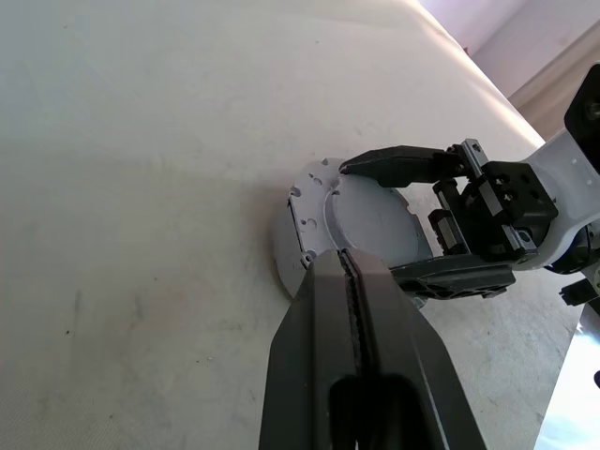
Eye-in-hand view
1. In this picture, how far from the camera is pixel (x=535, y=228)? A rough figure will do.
19 centimetres
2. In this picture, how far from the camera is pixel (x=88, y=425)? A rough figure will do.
12 centimetres
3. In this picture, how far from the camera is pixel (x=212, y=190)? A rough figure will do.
21 centimetres
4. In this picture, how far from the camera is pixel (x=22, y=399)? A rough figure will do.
12 centimetres
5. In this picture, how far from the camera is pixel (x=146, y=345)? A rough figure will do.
15 centimetres
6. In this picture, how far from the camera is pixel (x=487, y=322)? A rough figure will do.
28 centimetres
